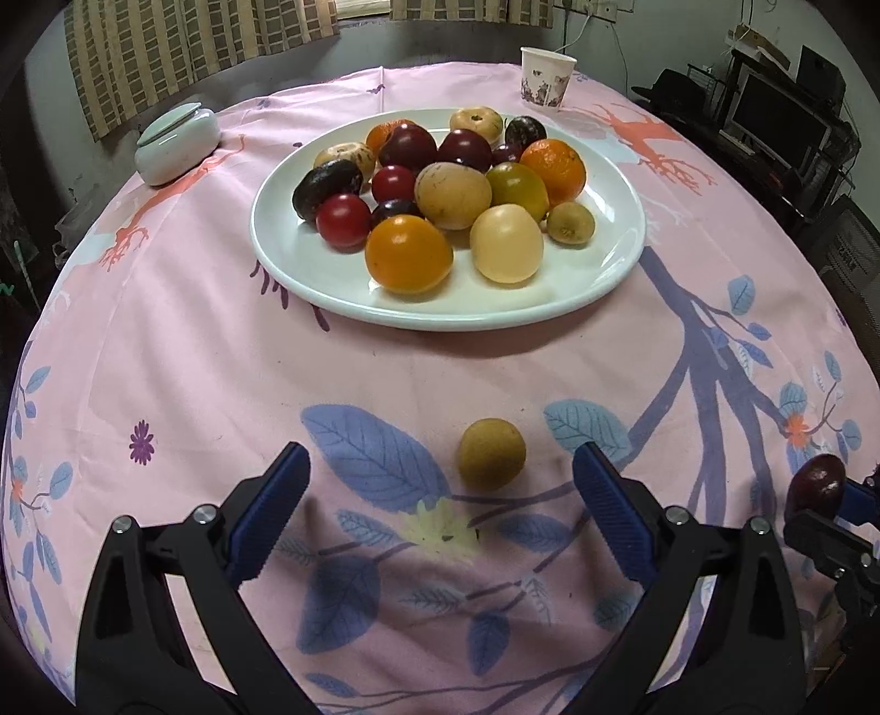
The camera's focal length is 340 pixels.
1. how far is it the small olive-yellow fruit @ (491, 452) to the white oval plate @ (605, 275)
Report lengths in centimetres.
~9.7 centimetres
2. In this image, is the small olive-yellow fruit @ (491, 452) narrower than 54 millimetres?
yes
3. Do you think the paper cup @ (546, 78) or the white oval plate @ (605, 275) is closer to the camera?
the white oval plate
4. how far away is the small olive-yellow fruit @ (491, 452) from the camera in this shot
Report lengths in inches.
~4.5 inches
